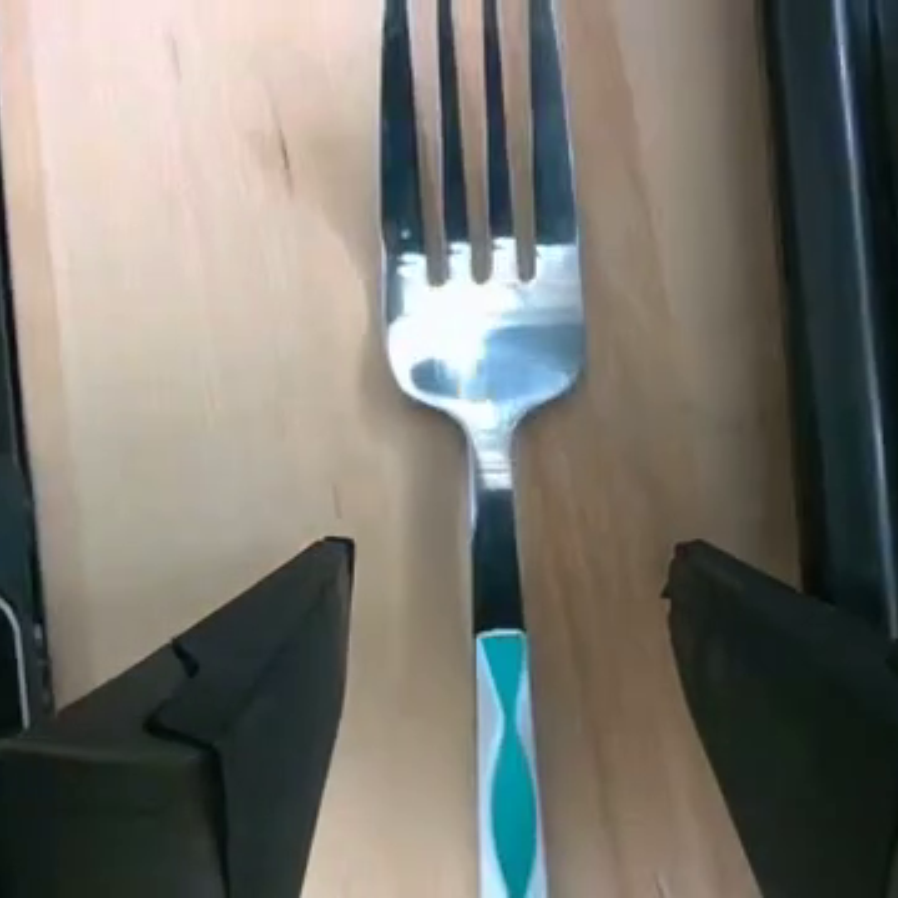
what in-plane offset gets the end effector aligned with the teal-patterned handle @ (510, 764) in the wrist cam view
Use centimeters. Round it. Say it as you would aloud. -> Left: zero centimetres, down: two centimetres.
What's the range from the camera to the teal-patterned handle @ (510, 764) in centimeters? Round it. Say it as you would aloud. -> Eleven centimetres.
